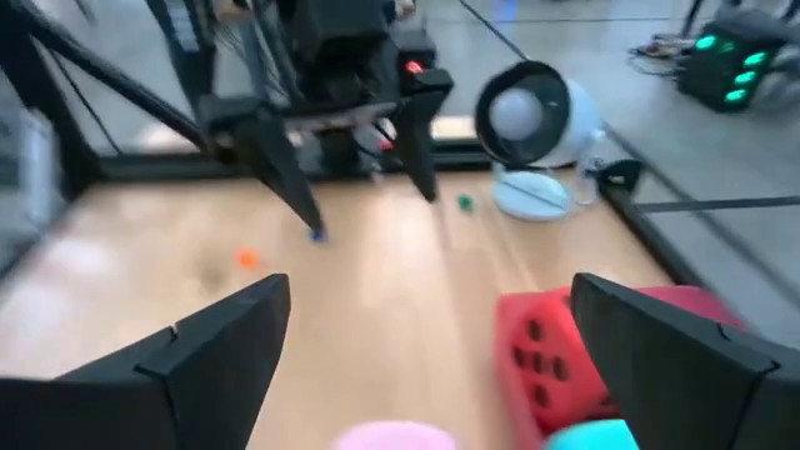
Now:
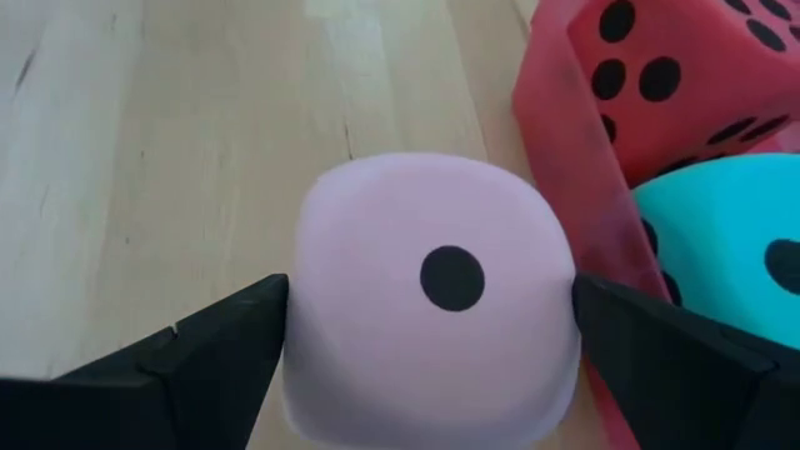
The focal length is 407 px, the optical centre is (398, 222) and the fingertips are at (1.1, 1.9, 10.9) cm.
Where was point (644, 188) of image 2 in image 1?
[551, 442]
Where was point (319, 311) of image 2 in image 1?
out of view
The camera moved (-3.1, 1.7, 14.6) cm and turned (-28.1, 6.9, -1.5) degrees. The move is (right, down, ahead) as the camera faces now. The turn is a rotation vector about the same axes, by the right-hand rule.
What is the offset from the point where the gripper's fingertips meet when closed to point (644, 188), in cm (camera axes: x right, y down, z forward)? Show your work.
Same point in image 1: (551, 442)
Lens distortion: small
Without the rotation = (551, 442) rotated by (28.1, -6.9, 1.5) degrees = (479, 223)
Shift in x = 479 - 644 = -165 px
Pixels from centre = 479 - 398 = 81 px
Depth = (focal length × move right - pixels from centre × move ahead) / shift = (407 × (-3.1) - 81 × 14.6) / (-165) = (-1261.7 - 1182.6) / (-165) = -2444.3 / (-165) = 14.8 cm
Right of the camera = (x - centre x) × depth / focal length = (644 - 398) × 14.8 / 407 = 8.9 cm
Down from the camera = (y - centre y) × depth / focal length = (188 - 222) × 14.8 / 407 = -1.2 cm
Offset = (right, down, depth) - fingertips = (8.9, -1.2, 14.8) - (1.1, 1.9, 10.9) = (7.8, -3.1, 3.9) cm
Between the fingers? no
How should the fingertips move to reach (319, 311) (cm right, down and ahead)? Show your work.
Same point in image 1: out of view, so can't triangulate
Depth by eye ≈ 9.7 cm
Right of the camera = (x - centre x) × depth / focal length = (319 - 398) × 9.7 / 407 = -1.9 cm
Down from the camera = (y - centre y) × depth / focal length = (311 - 222) × 9.7 / 407 = 2.1 cm
Offset = (right, down, depth) - fingertips = (-1.9, 2.1, 9.7) - (1.1, 1.9, 10.9) = (-3.0, 0.2, -1.2) cm
Between the fingers? maybe
